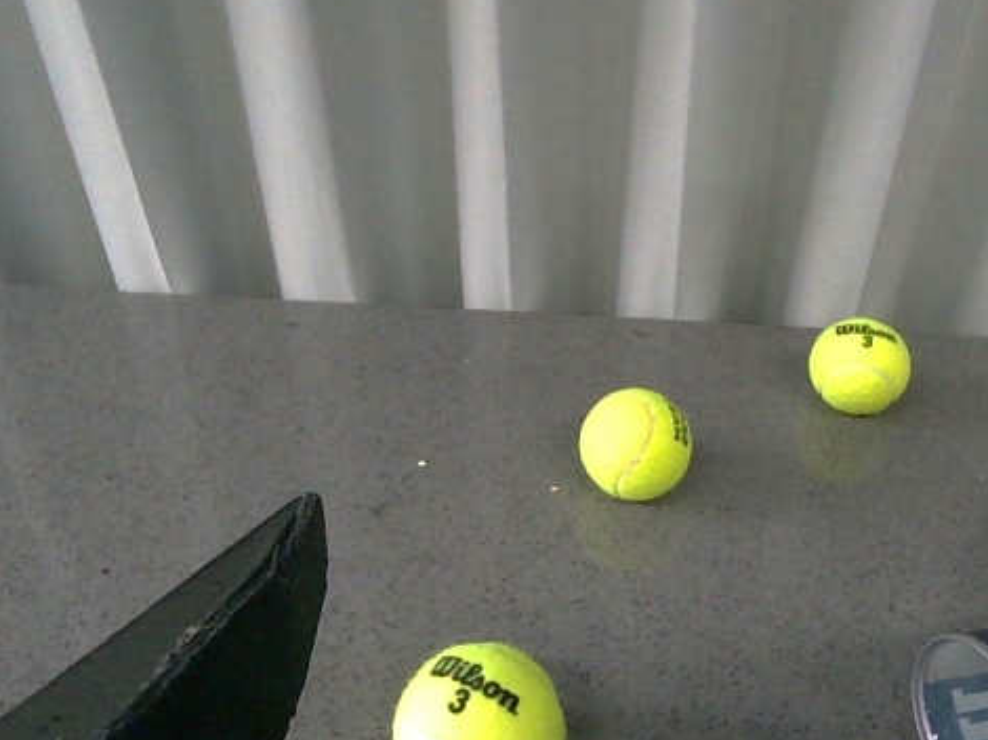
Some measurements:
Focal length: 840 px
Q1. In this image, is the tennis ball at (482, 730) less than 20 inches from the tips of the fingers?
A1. yes

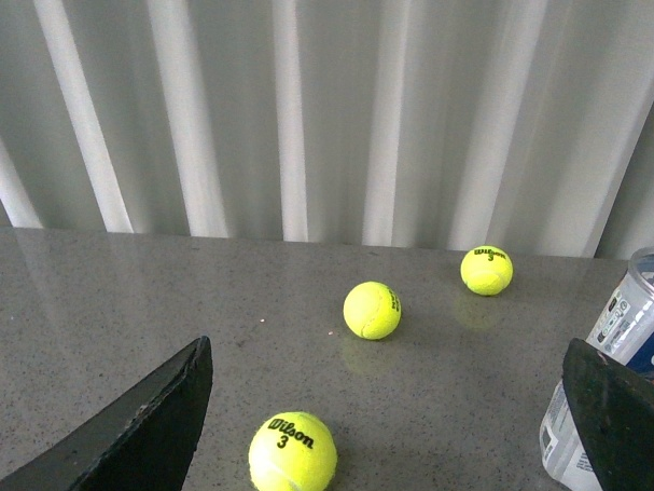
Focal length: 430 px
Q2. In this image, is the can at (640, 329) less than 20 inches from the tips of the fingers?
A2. yes

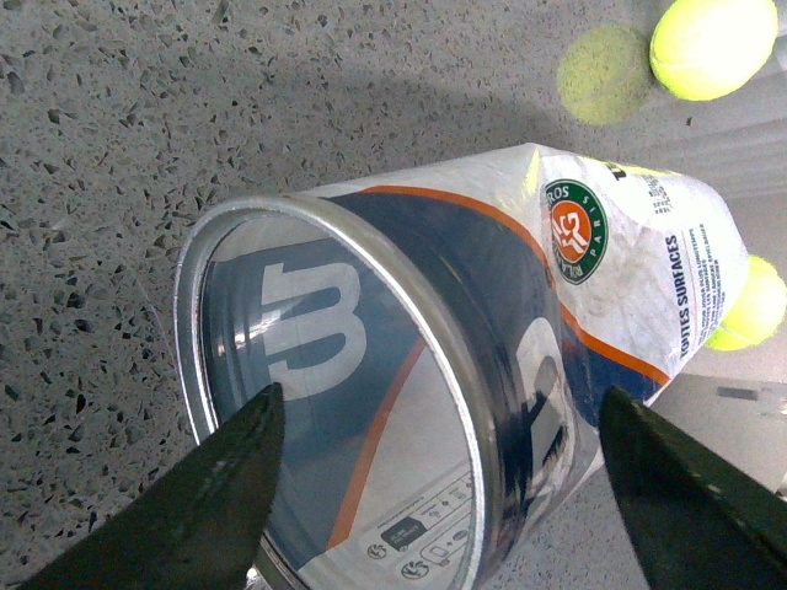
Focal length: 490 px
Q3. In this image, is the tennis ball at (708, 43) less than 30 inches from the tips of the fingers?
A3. yes

